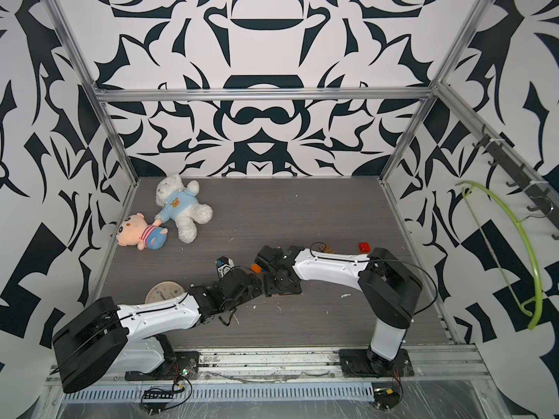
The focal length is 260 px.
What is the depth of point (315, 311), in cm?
85.4
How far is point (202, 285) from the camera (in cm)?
67.1
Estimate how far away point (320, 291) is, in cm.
90.0
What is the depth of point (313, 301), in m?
0.879
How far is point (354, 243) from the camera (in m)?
1.002
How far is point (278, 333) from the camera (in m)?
0.812
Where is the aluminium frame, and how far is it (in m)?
(216, 365), 0.763 m
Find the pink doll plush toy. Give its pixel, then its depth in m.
(152, 236), 0.945 m
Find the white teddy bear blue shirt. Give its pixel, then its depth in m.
(187, 212), 1.018 m
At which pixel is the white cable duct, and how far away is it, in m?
(329, 391), 0.720 m
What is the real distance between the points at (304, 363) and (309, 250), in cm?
37.2
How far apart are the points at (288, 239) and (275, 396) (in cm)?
49.5
